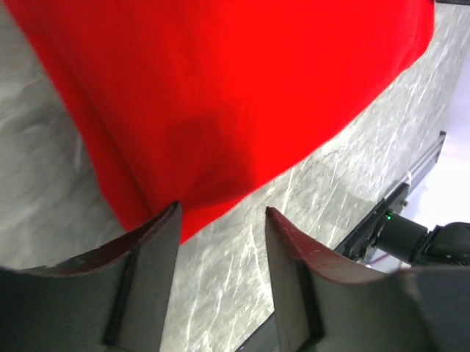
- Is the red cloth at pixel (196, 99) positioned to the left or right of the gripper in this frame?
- Left
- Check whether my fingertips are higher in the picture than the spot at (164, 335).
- Yes
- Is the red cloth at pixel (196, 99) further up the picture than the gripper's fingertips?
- Yes
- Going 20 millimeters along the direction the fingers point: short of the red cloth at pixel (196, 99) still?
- Yes
